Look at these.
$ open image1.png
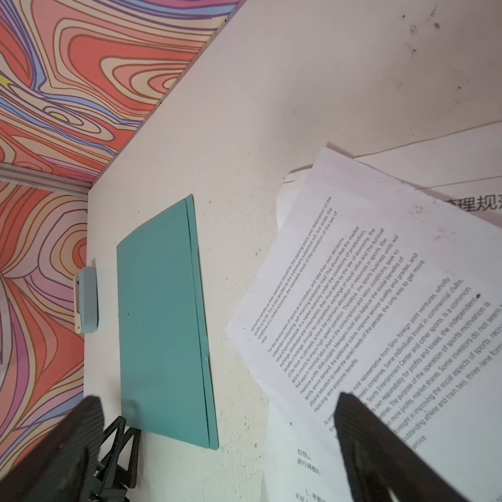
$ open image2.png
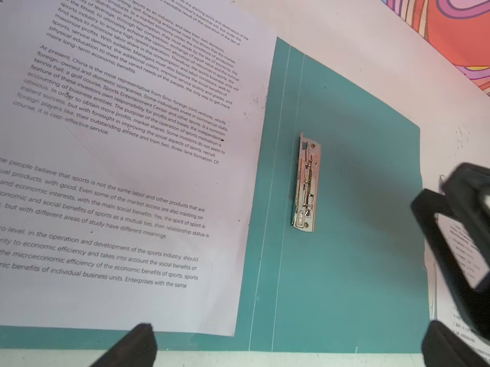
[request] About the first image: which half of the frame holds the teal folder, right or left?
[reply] left
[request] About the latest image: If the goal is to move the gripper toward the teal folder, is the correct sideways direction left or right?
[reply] right
